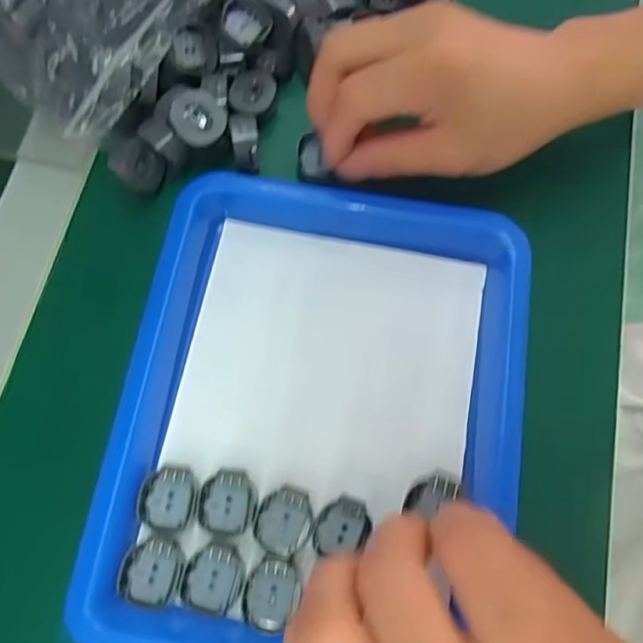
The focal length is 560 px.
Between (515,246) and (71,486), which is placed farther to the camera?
(71,486)

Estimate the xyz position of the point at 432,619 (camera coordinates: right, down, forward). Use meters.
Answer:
(0.030, 0.082, 0.154)

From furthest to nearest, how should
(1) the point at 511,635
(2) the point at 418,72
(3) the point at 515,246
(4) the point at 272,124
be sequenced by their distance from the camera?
1. (4) the point at 272,124
2. (3) the point at 515,246
3. (2) the point at 418,72
4. (1) the point at 511,635

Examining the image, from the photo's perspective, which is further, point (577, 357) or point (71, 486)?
point (71, 486)

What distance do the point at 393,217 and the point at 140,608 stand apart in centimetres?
21.0

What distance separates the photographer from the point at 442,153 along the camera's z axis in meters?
0.259

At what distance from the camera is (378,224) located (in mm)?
285

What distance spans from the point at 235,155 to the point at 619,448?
273mm

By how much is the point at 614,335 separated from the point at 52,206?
1.047 ft

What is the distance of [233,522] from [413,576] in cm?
10.6

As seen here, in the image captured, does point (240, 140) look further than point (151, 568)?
Yes

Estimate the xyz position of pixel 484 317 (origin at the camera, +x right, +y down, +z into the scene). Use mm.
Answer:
(82, -2, 281)

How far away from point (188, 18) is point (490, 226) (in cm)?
18.8

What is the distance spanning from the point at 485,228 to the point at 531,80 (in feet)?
0.220

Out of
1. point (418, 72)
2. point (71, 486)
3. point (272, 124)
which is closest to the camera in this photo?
point (418, 72)

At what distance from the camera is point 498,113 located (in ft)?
0.811

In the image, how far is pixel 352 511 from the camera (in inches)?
9.75

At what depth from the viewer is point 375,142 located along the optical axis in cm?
26.5

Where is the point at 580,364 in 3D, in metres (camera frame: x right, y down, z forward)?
(0.135, 0.022, 0.291)

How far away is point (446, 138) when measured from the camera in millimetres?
253

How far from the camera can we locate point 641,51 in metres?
0.252

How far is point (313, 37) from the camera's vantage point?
303 millimetres

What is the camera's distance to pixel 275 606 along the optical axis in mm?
236
